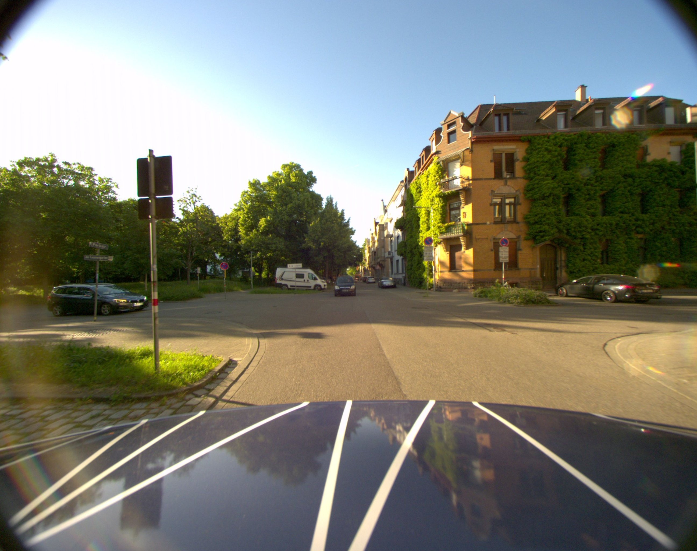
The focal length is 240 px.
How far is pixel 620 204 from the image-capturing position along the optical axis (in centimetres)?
1748

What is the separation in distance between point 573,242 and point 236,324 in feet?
72.2

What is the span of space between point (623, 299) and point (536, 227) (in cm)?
733

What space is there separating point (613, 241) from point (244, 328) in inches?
996

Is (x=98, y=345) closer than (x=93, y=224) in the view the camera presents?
Yes

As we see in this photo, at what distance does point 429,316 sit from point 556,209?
614 inches

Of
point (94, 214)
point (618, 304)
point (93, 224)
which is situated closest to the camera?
point (618, 304)

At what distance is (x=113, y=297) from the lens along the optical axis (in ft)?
41.1

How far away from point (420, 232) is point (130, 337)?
76.8 feet

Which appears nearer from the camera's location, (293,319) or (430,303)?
(293,319)

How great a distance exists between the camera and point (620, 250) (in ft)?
57.9

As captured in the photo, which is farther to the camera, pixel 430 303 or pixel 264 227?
pixel 264 227

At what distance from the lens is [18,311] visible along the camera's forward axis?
54.0ft

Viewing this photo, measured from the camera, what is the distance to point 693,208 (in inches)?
687

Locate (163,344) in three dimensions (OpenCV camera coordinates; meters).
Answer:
(-4.85, 1.73, 6.37)

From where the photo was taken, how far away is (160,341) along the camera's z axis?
22.2 feet

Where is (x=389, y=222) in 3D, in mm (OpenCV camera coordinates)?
(6937, -9853, 43195)

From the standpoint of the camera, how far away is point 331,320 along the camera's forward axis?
29.8 ft

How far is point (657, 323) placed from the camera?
7969 mm

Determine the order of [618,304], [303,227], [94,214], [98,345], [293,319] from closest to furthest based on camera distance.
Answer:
[98,345] < [293,319] < [618,304] < [94,214] < [303,227]

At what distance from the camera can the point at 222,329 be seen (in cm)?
831

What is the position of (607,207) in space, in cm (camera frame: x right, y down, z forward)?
(1906, -521, 1812)

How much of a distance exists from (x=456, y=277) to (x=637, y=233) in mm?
12981
